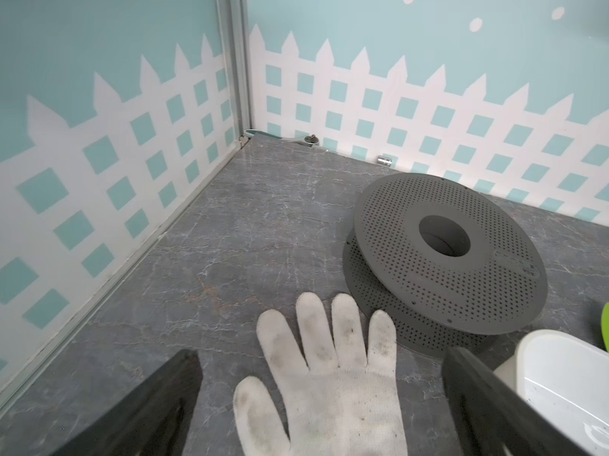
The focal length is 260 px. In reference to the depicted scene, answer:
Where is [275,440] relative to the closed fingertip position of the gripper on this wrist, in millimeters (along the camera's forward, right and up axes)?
(98, -26, -100)

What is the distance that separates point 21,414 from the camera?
206 mm

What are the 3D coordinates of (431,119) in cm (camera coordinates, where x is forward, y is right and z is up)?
(41.2, 21.3, 17.0)

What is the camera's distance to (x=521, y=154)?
0.403m

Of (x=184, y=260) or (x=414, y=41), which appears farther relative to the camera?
(x=414, y=41)

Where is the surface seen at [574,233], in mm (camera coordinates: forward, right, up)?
(380, 425, -9)

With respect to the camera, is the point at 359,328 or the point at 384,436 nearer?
the point at 384,436

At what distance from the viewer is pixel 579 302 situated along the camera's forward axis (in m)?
0.301

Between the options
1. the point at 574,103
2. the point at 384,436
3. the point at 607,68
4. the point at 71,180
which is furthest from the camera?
the point at 574,103

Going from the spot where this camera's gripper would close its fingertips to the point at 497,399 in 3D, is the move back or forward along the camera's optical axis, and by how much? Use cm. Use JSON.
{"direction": "back", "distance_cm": 2.7}

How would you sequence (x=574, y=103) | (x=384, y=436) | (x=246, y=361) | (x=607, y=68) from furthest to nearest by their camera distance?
(x=574, y=103) → (x=607, y=68) → (x=246, y=361) → (x=384, y=436)

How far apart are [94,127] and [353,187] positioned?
322 mm

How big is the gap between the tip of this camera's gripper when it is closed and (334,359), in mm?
154

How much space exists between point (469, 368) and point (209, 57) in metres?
0.469

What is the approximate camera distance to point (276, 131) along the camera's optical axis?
518 mm

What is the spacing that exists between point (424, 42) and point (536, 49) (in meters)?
0.143

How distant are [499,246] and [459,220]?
0.149 ft

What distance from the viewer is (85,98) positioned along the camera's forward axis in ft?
0.813

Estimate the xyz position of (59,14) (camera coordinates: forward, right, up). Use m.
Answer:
(0.212, -0.198, 0.162)

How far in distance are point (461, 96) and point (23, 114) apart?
1.659 ft

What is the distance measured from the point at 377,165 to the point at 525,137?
23.1 cm

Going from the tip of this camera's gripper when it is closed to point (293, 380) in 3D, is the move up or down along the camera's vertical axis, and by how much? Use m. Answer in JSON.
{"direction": "down", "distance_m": 0.073}

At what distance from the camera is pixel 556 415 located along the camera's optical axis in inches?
8.53

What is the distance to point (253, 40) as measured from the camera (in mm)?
420

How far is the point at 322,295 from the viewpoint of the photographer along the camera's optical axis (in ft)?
0.924

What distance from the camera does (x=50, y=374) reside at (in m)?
0.224
